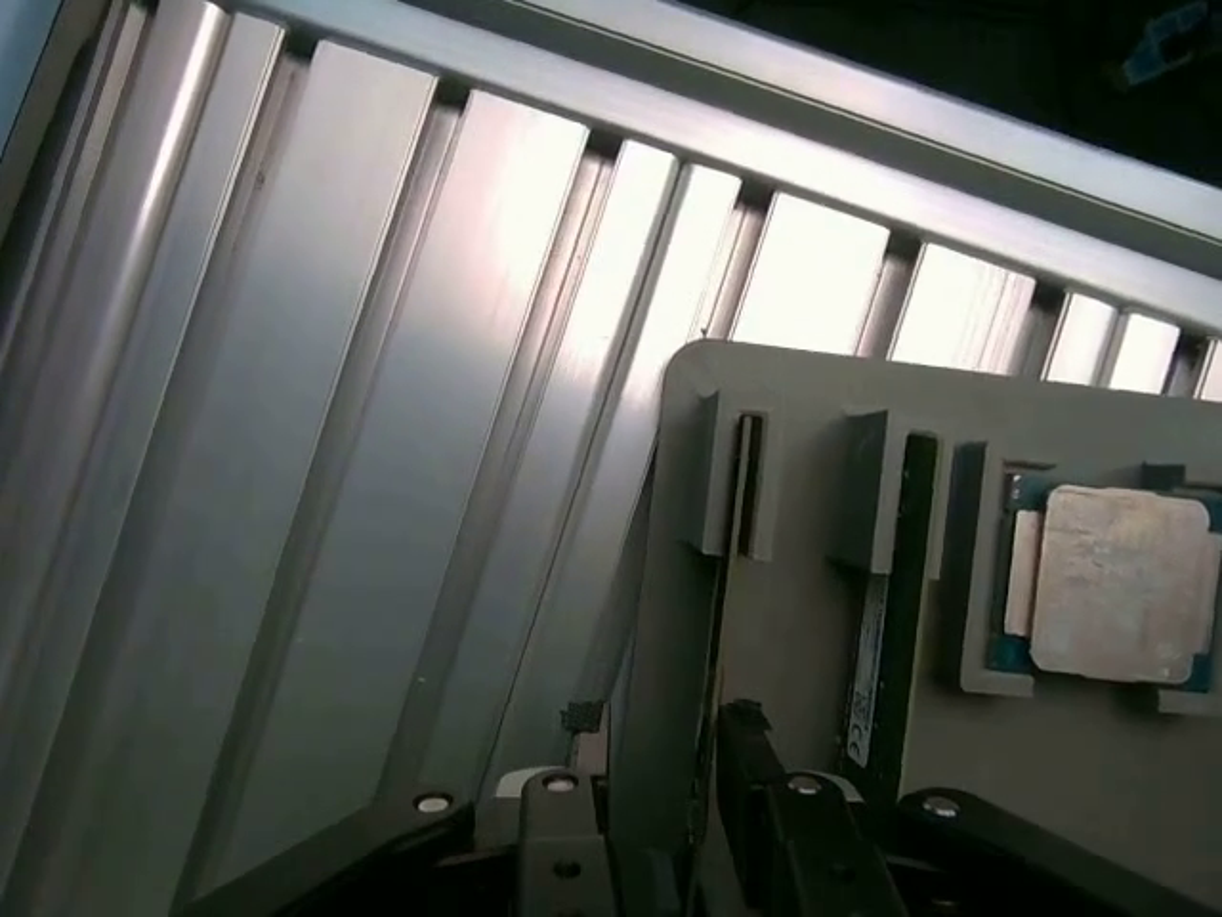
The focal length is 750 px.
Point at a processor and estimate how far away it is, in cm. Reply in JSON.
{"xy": [1123, 581], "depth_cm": 16.9}
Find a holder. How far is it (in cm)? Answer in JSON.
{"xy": [802, 402], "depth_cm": 18.2}
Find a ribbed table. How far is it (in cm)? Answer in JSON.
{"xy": [289, 478], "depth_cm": 18.4}
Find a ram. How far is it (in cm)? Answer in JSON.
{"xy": [867, 677], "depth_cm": 16.9}
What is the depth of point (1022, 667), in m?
0.171
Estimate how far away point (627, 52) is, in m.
0.189
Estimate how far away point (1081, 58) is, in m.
1.038
